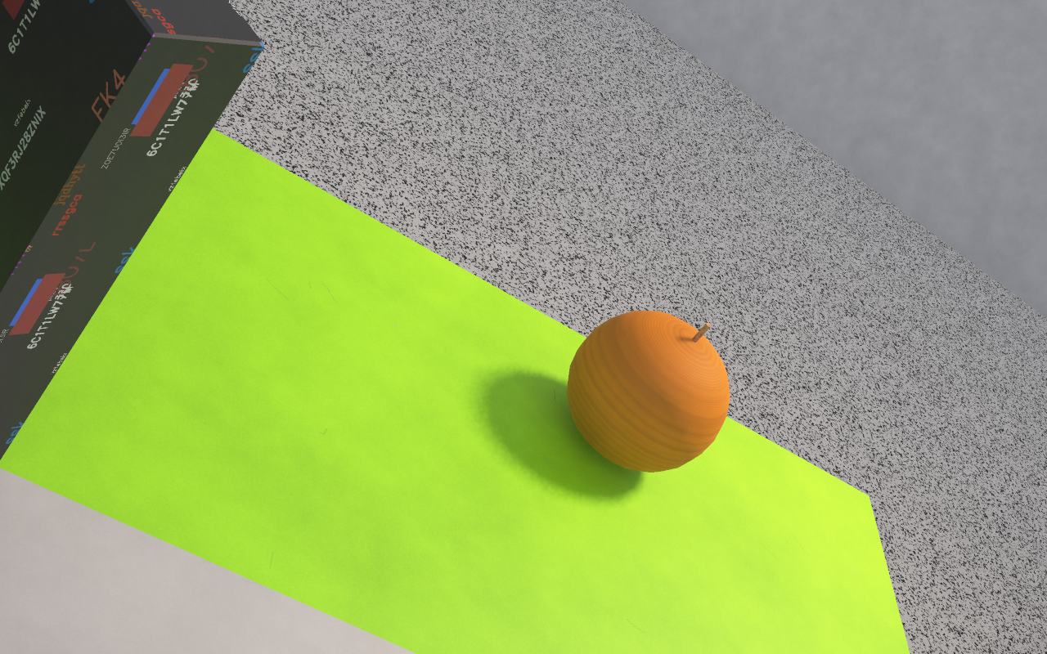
The surface at column 275, row 73 sits 8 ft from the camera.
Relative to the camera, the surface at column 909, row 292 sits at a depth of 11 ft.
Of the surface at column 97, row 143 and the surface at column 905, row 424, the one sitting further away is the surface at column 905, row 424.
The real-world distance between the surface at column 656, row 137 and the surface at column 275, row 73 is approximately 3 ft.
The camera's distance to the surface at column 141, row 252 comes out to 2 ft.
Looking through the camera, the surface at column 195, row 167 is about 2 ft away.
As far as I can tell, the surface at column 656, row 137 is 10 ft from the camera.
